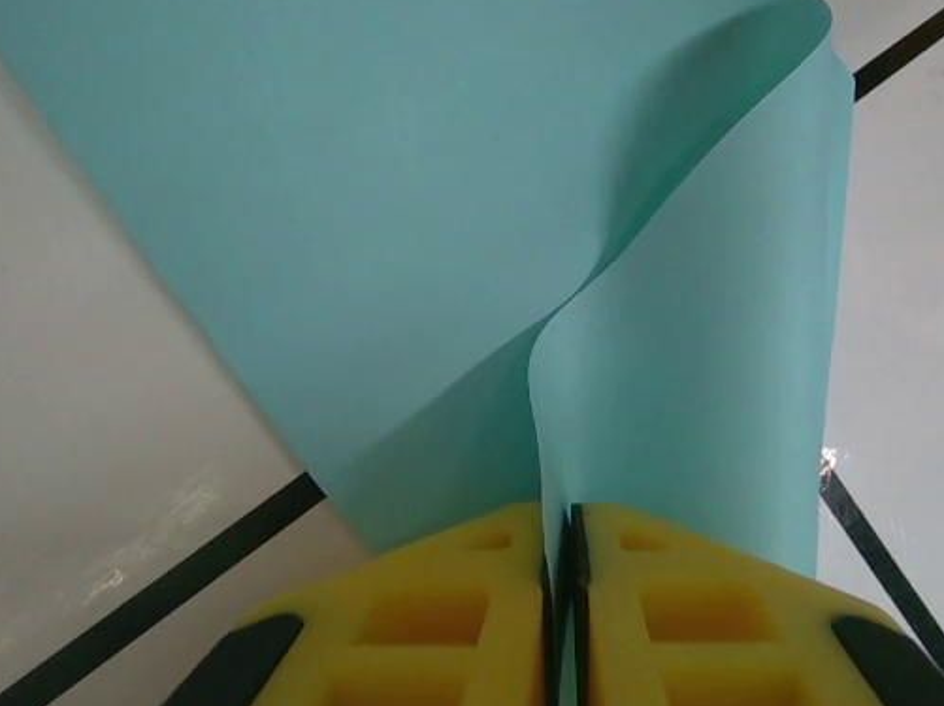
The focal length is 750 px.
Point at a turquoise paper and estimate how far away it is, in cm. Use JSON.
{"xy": [466, 121], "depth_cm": 10.0}
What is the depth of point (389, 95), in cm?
9.8
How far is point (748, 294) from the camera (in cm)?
10.5
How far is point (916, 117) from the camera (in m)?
0.12
